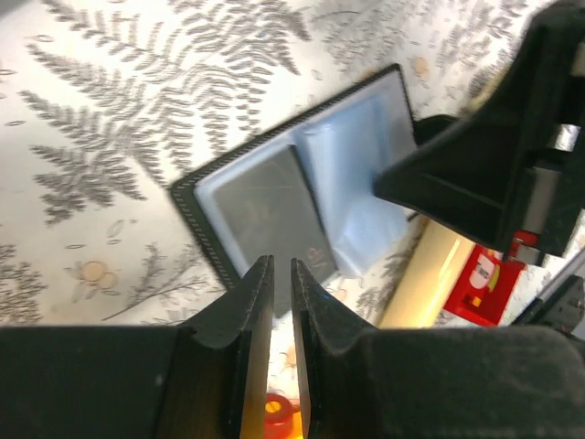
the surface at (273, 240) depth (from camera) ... 19.6 centimeters.
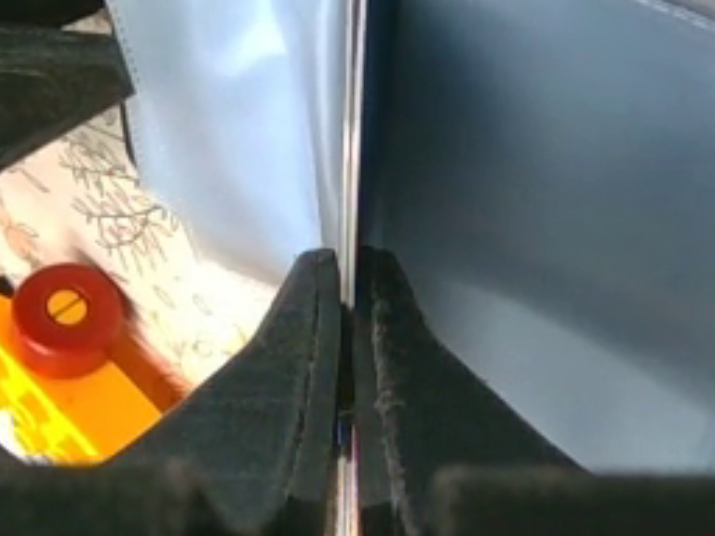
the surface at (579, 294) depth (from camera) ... 14.7 centimeters.
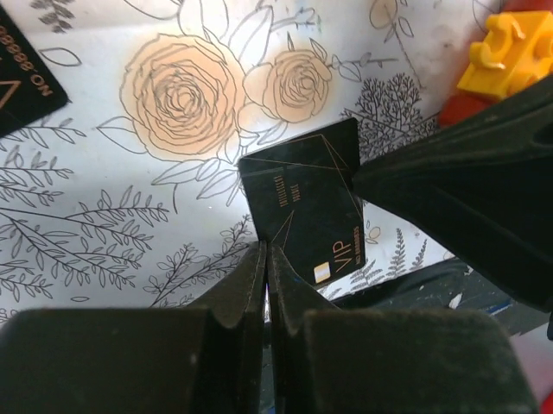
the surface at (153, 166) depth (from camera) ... 11.6 centimeters.
